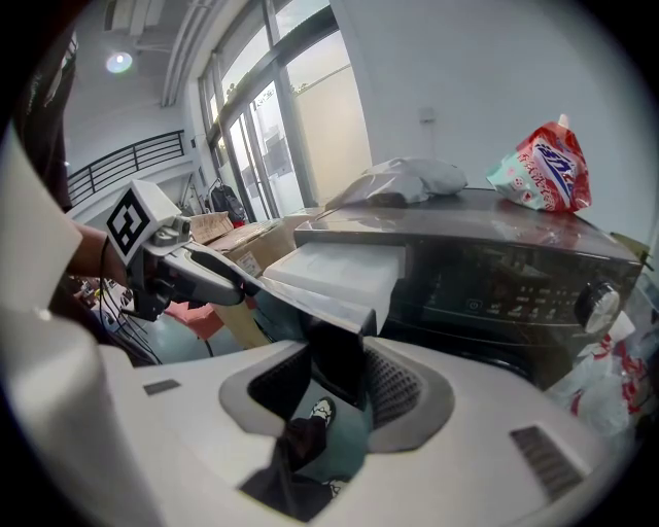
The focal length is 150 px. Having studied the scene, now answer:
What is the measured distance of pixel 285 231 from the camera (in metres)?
0.734

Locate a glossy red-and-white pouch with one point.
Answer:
(542, 166)

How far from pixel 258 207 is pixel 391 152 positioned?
7.466 ft

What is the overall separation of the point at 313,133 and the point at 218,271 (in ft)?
5.653

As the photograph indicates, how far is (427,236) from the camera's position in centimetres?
14.9

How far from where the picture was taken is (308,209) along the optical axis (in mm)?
1624

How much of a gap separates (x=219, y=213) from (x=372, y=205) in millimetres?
824

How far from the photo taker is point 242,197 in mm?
2385

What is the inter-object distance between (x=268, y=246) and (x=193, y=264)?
50.8 cm

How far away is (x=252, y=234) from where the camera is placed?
0.587m

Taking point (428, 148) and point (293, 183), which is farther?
point (293, 183)

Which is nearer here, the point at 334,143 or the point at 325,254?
the point at 325,254

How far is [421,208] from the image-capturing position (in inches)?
9.91

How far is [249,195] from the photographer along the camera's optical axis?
236.6 centimetres

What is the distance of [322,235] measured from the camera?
0.781 ft

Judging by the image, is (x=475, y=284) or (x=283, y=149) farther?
(x=283, y=149)

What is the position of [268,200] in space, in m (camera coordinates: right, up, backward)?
(-1.010, 0.916, -2.102)

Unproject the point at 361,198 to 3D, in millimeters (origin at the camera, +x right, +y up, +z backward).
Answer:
(60, 150, -347)
